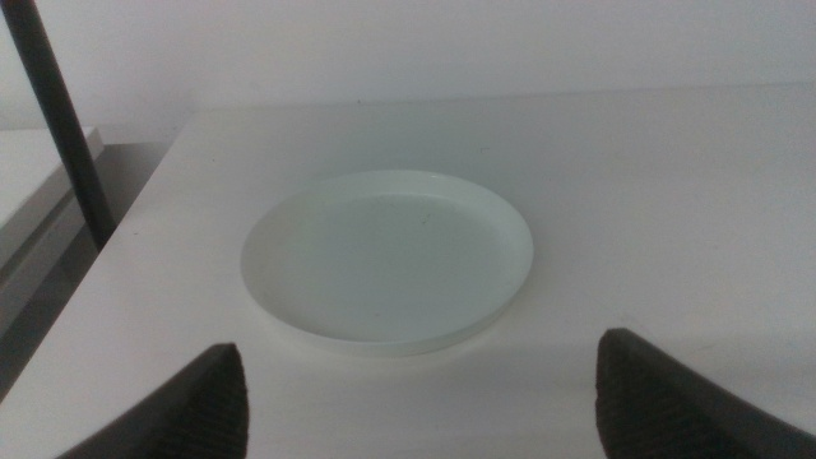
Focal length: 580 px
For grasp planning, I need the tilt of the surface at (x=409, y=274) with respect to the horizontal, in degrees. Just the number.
0
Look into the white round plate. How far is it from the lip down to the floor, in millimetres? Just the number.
16
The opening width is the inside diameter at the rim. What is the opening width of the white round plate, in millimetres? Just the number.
178
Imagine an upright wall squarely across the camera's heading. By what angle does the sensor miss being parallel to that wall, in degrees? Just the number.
33
